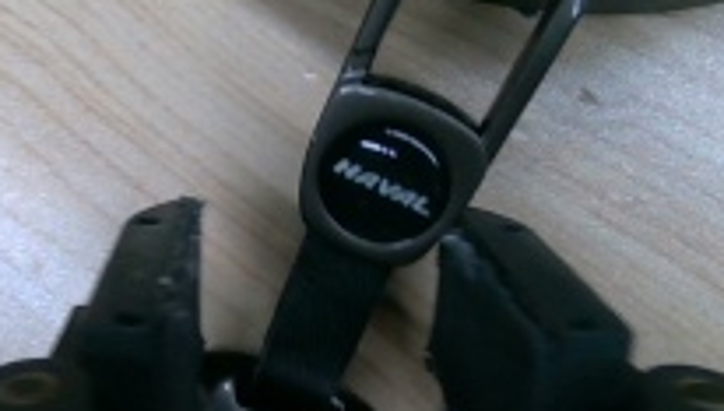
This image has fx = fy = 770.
pixel of the round badge marked HAVAL	<381, 180>
